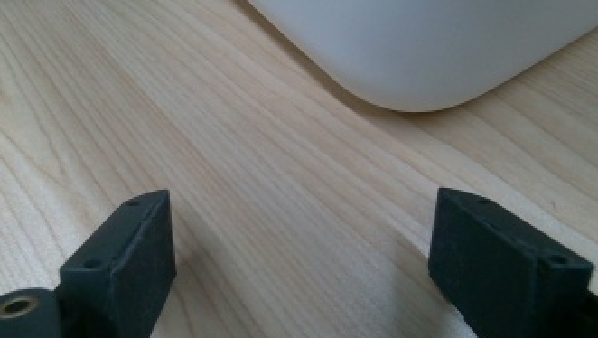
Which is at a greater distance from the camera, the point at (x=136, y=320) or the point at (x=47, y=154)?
point at (x=47, y=154)
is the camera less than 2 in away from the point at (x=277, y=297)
No.
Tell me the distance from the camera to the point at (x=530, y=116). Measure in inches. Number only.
5.5
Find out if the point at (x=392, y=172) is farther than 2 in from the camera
Yes.
